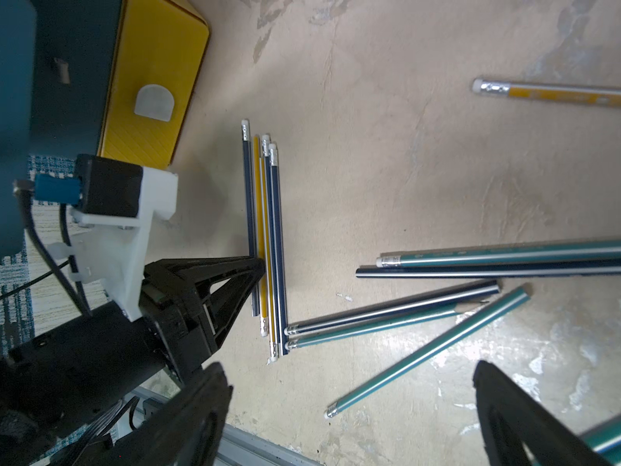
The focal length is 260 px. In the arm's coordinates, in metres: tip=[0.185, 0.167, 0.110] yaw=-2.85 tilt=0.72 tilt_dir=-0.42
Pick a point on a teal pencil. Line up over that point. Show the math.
Teal pencil: pixel (425, 350)
Spot straight below the gripper: (431, 311)
Gap right in the picture: about -0.005 m
Gap up in the picture: about -0.028 m
Picture right, in the arm's axes = (cos(yaw), sin(yaw)) = (cos(-2.85), sin(-2.85)) = (-0.958, -0.287)
Picture up, in the arm's axes = (-sin(yaw), cos(yaw)) = (0.287, -0.958)
Move = gap right * picture right + gap up * picture up = -0.005 * (-0.958, -0.287) + (-0.028) * (0.287, -0.958) = (-0.003, 0.028) m
Target = tip + move = (0.185, 0.167) + (-0.003, 0.028) = (0.182, 0.195) m
Distance to move = sqrt((-0.003)^2 + 0.028^2) = 0.028 m
Lined up to begin with (within 0.02 m)? 0.028 >= 0.02, so no
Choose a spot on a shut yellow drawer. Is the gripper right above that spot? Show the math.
Shut yellow drawer: pixel (151, 80)
Spot straight below the gripper: (431, 311)
Gap right in the picture: about -0.287 m
Gap up in the picture: about 0.197 m
Picture right, in the arm's axes = (cos(yaw), sin(yaw)) = (cos(-2.85), sin(-2.85)) = (-0.958, -0.287)
Picture up, in the arm's axes = (-sin(yaw), cos(yaw)) = (0.287, -0.958)
Move = gap right * picture right + gap up * picture up = -0.287 * (-0.958, -0.287) + 0.197 * (0.287, -0.958) = (0.331, -0.106) m
Target = tip + move = (0.185, 0.167) + (0.331, -0.106) = (0.516, 0.061) m
Distance to move = sqrt(0.331^2 + (-0.106)^2) = 0.348 m
Lined up (within 0.02 m)? 0.348 >= 0.02, so no
